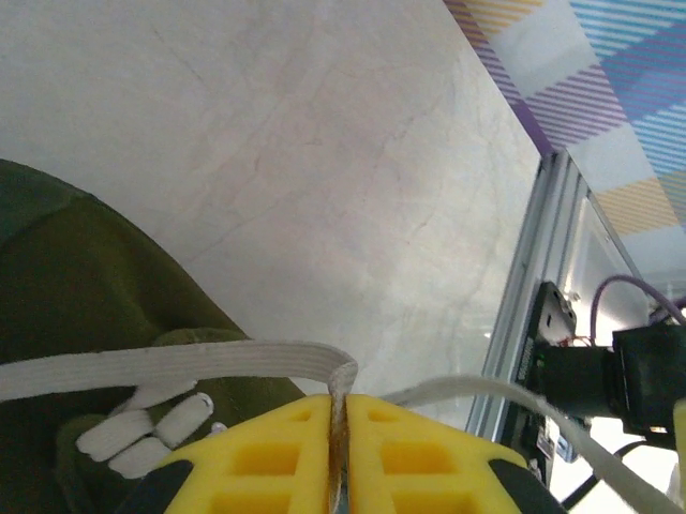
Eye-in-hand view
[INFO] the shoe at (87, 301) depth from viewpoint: 0.14 metres
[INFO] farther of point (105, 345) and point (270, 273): point (270, 273)
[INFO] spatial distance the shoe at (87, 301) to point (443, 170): 0.30 metres
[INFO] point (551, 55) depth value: 0.48 metres
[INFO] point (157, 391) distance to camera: 0.14 metres
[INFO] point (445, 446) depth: 0.07 metres
